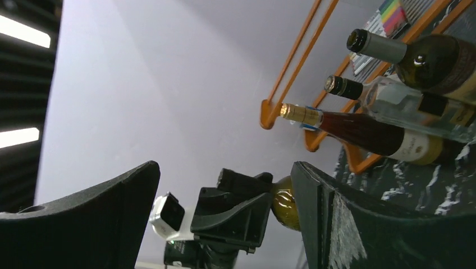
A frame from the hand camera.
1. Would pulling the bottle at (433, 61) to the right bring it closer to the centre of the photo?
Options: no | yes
no
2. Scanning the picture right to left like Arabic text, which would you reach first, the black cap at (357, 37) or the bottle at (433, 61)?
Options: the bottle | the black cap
the bottle
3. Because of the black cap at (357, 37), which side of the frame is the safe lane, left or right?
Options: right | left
left
